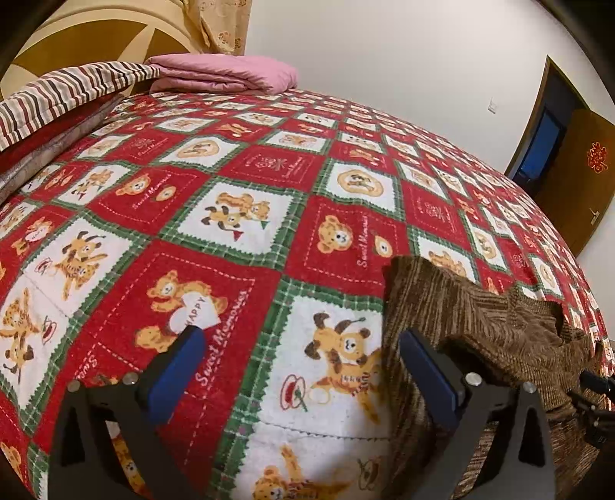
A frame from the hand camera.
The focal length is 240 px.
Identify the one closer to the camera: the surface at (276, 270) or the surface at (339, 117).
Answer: The surface at (276, 270).
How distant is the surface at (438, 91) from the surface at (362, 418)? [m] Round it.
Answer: Estimated: 1.90 m.
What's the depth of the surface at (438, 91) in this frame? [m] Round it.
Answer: The camera is 1.12 m from the surface at (438, 91).
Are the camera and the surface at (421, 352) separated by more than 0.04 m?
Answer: Yep.
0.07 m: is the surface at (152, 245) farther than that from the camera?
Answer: Yep.
